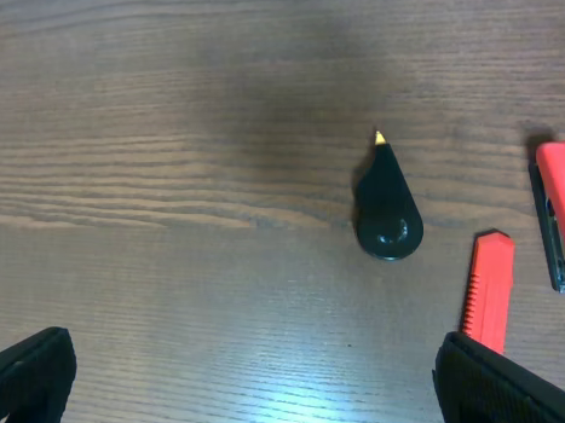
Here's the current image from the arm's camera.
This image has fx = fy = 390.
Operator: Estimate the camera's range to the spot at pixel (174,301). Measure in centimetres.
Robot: 31.3
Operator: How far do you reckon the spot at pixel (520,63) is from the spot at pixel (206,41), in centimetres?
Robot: 25.6
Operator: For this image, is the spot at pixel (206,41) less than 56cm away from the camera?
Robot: Yep.
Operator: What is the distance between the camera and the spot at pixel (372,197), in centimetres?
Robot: 29.3
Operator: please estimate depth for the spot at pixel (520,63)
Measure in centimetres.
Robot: 31.5
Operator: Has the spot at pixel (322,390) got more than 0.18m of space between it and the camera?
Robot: Yep.
